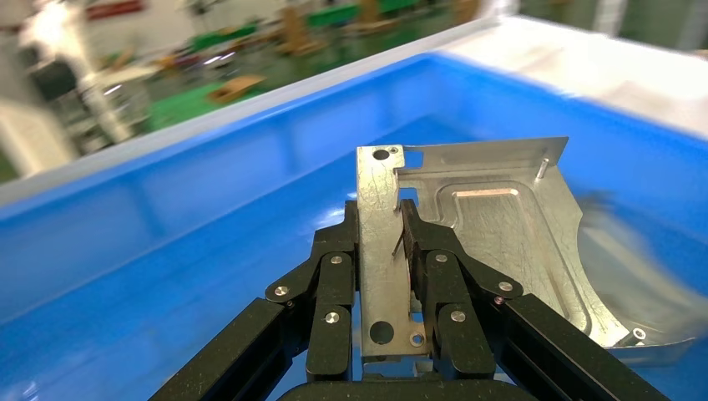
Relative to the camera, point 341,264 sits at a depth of 12.2 centimeters.
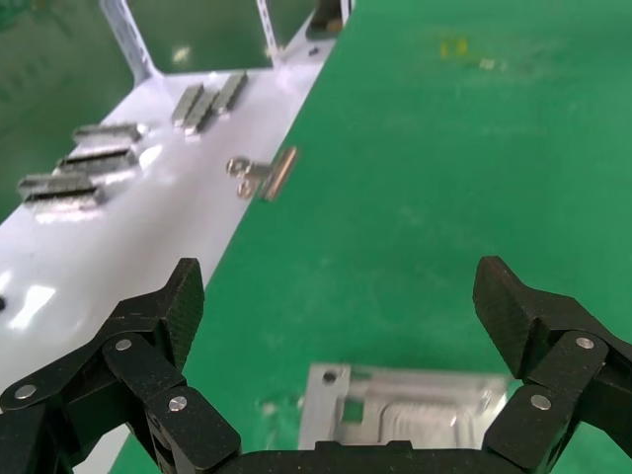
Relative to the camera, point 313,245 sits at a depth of 35.6 centimeters.
